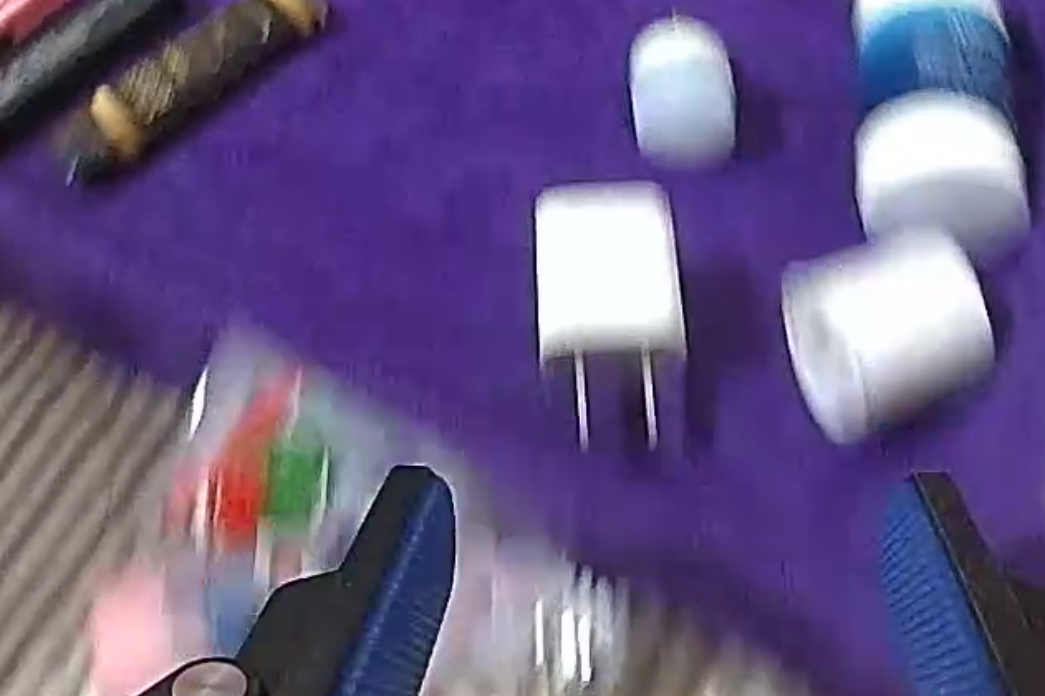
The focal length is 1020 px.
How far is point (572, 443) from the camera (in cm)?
19.6
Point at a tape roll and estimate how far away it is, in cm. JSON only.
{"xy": [893, 333], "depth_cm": 18.5}
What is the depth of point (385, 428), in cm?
15.7
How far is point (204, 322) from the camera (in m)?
0.170
